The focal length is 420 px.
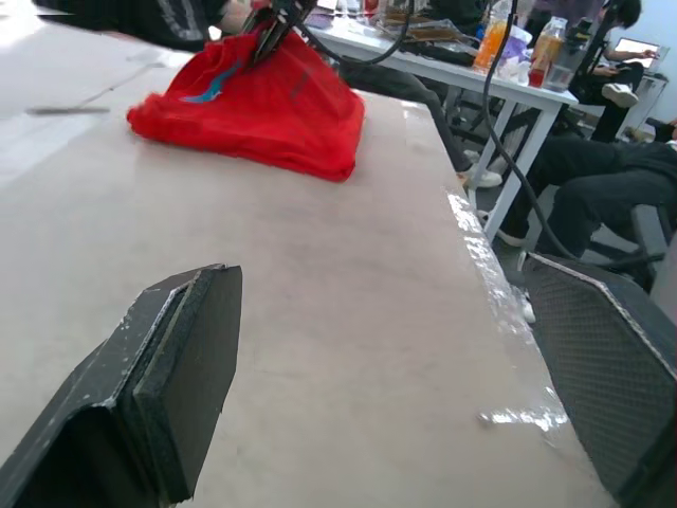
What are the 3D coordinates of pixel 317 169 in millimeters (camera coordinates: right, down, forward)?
(-20, -76, 384)

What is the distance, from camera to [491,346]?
242 millimetres

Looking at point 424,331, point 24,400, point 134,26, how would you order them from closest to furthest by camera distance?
point 24,400, point 424,331, point 134,26

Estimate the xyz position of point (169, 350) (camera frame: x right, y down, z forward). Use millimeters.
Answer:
(-25, 14, 60)

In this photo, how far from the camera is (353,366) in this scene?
0.691ft

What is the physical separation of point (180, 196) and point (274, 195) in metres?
0.072

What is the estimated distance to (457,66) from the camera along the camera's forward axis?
122.1 centimetres

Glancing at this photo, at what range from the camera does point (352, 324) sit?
236mm

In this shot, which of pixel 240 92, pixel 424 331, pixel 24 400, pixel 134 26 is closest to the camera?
pixel 24 400

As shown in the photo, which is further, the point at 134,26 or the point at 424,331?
the point at 134,26

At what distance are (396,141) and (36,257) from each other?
1.277ft

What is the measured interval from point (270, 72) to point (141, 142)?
6.00 inches

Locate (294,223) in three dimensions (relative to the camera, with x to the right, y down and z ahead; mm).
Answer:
(-34, -21, 311)

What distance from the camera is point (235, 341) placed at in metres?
0.092

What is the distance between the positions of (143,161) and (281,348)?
0.222 metres

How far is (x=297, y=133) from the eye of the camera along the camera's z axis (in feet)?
1.344

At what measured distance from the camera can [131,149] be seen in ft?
1.159

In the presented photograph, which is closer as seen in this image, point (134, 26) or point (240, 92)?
point (240, 92)

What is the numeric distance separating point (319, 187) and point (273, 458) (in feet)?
0.807

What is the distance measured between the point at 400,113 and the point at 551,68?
0.893 meters

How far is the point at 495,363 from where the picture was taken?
0.756 ft

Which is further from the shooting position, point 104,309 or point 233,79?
point 233,79

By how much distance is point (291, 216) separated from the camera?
31.9cm
